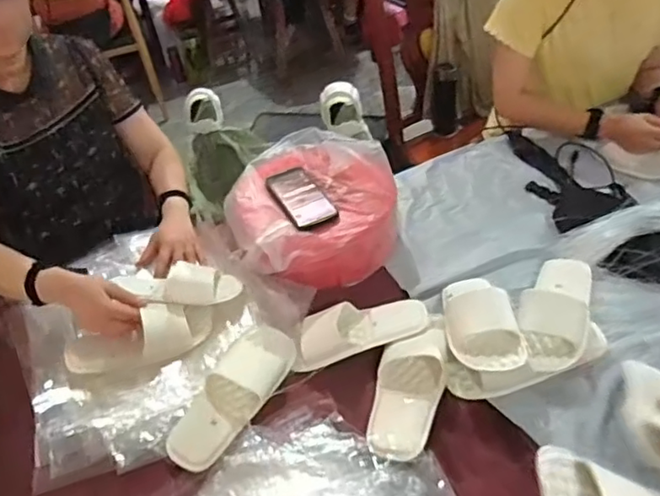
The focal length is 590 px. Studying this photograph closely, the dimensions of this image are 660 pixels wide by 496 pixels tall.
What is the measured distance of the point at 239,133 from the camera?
4.779ft

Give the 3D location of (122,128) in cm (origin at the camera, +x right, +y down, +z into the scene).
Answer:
(-43.2, -24.8, 120.4)

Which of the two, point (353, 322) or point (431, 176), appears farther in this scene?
point (431, 176)

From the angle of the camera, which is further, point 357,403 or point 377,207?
point 377,207

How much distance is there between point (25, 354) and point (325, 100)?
2.699ft

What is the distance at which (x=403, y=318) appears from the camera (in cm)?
91.0

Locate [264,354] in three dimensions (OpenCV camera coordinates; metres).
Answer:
(-0.097, 0.155, 0.876)

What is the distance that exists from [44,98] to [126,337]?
49.6 centimetres

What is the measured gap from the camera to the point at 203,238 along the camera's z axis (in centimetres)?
108.3

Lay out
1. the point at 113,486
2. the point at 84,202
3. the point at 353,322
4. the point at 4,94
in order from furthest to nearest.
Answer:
1. the point at 84,202
2. the point at 4,94
3. the point at 353,322
4. the point at 113,486

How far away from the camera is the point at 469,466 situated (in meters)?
0.772

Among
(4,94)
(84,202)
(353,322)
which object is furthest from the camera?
(84,202)

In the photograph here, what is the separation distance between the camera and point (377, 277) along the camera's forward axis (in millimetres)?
1031

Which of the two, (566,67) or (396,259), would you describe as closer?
(396,259)

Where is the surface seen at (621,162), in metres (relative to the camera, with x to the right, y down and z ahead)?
(0.546, -0.161, 1.109)

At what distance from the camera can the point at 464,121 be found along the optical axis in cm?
165.6

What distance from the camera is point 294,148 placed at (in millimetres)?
1086

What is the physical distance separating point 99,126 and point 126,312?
0.432m

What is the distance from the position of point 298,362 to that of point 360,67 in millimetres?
2061

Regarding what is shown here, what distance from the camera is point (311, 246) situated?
0.932 metres

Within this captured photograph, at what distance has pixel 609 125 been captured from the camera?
1.136 m

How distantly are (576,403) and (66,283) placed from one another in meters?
0.759

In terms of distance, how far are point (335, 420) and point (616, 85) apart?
3.050 feet
